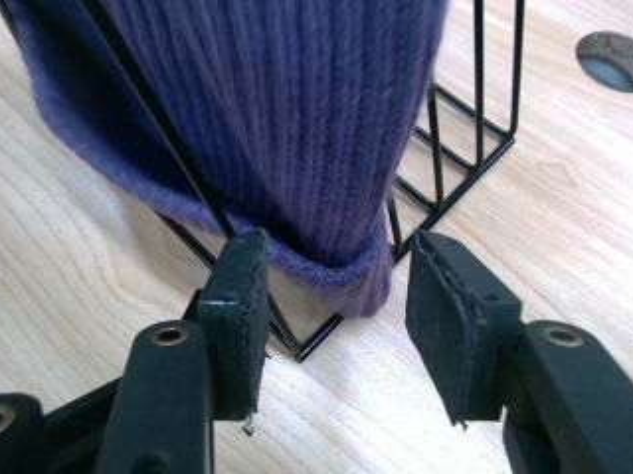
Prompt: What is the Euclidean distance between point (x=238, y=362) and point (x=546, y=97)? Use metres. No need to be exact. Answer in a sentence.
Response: The actual distance between point (x=238, y=362) and point (x=546, y=97) is close to 0.25 m.

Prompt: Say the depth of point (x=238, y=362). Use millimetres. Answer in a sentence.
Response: Point (x=238, y=362) lies at roughly 68 mm from the camera.

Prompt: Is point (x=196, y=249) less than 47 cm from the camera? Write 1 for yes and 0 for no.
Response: 1

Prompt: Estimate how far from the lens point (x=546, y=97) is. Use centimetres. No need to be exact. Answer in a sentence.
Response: Point (x=546, y=97) sits 25 cm from the camera.

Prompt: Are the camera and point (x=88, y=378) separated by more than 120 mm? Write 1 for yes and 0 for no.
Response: 1

